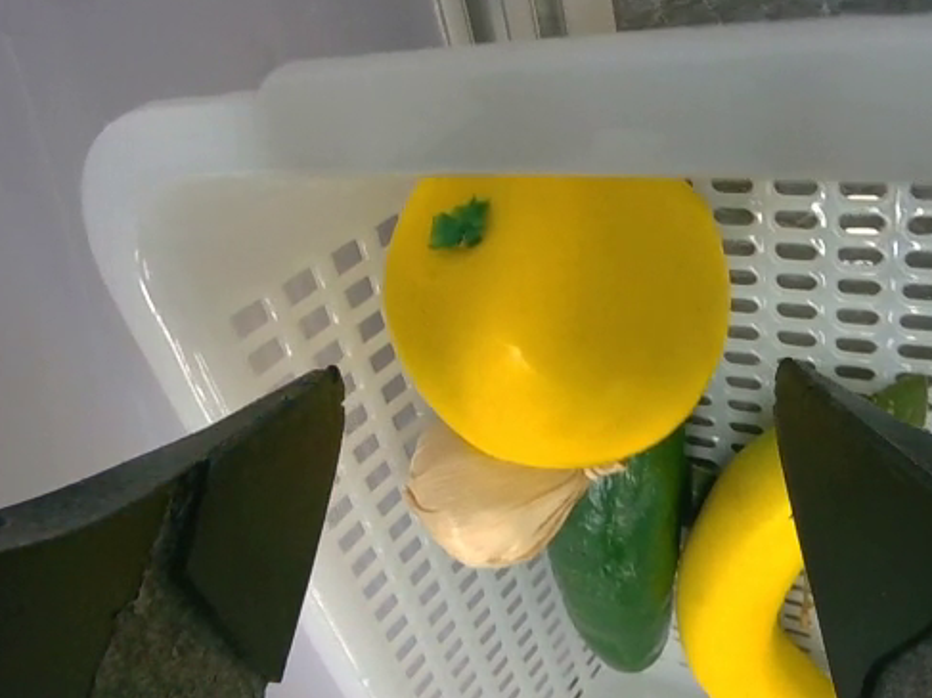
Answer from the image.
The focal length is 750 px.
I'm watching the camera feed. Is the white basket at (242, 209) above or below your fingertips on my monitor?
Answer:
above
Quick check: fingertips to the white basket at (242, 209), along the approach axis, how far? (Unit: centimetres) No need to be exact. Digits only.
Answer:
2
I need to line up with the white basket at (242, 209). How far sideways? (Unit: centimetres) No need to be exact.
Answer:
6 to the left
